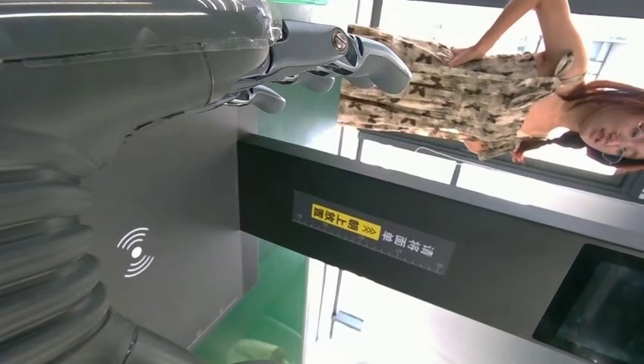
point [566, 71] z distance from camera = 732 mm
